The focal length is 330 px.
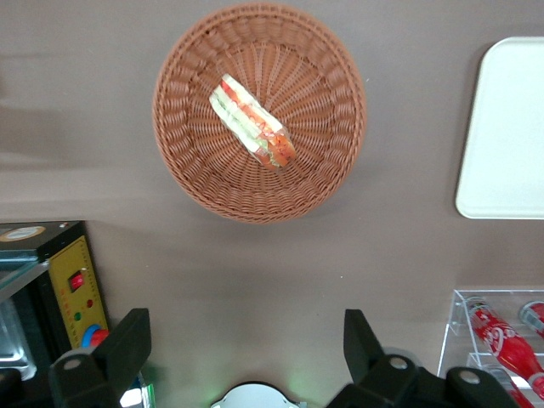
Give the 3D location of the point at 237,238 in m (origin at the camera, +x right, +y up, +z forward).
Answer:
(-0.063, -0.052, 0.571)

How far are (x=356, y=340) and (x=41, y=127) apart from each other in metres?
0.590

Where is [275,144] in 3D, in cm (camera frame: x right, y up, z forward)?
(0.2, 7.7, 40.1)

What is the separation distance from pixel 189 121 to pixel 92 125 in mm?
161

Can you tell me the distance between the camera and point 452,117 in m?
0.496

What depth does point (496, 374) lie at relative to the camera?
1.751 feet

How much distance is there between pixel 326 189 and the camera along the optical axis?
0.476 metres

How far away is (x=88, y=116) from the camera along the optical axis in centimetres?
51.1

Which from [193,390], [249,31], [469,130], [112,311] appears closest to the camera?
[249,31]

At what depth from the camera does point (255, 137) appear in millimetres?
387

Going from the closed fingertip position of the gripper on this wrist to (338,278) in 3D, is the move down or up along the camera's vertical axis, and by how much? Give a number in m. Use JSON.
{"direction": "down", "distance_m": 0.073}

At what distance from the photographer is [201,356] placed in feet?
2.154

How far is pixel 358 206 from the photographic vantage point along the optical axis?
0.546 m

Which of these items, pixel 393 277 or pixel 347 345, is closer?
pixel 347 345

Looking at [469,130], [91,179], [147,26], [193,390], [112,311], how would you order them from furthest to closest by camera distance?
[193,390]
[112,311]
[91,179]
[469,130]
[147,26]

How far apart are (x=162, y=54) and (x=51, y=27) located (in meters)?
0.162

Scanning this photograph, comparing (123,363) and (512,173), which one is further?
(512,173)

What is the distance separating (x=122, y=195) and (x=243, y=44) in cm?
31.1

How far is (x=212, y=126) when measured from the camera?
495 mm

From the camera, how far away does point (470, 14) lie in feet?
1.483

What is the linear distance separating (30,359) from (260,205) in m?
0.413

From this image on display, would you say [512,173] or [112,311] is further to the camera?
[112,311]

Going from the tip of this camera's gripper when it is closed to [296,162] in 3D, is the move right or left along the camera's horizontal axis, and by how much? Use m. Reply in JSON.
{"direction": "right", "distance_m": 0.046}

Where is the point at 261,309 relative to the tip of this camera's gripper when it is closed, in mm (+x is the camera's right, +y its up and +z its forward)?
(-12, -137, 453)

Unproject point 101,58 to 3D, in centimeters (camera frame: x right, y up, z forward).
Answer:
(-25.5, 22.2, 48.4)

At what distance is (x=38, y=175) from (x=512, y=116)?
2.478 feet

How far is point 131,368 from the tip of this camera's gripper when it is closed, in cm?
5.7
